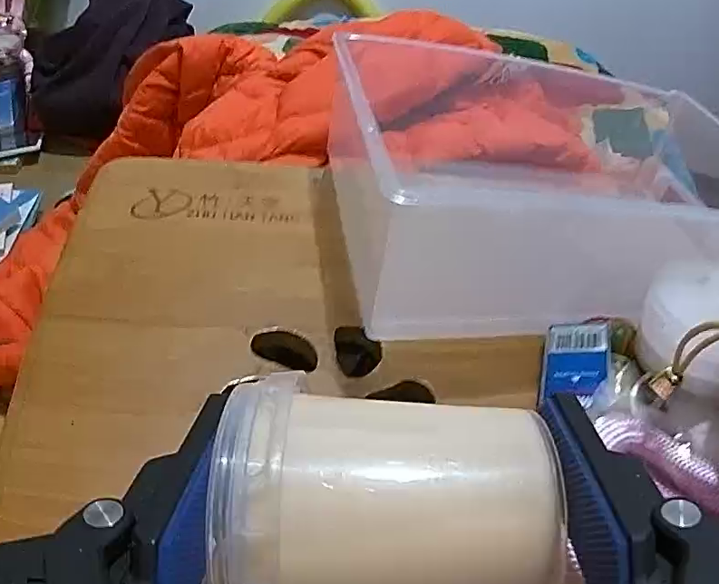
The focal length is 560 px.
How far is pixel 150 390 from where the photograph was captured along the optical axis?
0.624 ft

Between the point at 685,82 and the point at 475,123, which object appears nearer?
the point at 475,123

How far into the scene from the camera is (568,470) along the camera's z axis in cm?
9.4

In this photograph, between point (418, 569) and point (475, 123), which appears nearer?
point (418, 569)

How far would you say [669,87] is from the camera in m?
1.854

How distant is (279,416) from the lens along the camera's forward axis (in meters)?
0.101

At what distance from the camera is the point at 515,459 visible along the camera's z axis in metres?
0.098

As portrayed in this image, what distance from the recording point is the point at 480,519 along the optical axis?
0.091 meters

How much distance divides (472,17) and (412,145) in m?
1.637

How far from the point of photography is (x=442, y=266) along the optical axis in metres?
0.198

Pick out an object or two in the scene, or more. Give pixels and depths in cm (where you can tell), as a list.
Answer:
- wooden table (178, 310): 22.0 cm
- blue barcoded box (578, 369): 20.8 cm
- clear plastic bin (540, 238)

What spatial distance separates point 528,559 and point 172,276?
0.189 metres

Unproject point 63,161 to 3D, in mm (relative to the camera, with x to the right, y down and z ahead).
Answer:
(-518, -217, 852)

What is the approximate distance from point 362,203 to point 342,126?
5.9 cm

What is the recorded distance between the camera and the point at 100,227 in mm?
248

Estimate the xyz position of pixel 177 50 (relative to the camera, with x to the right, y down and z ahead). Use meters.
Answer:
(-0.162, -0.207, 0.435)

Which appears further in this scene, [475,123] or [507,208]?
[475,123]

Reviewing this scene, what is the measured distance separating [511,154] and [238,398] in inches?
11.63
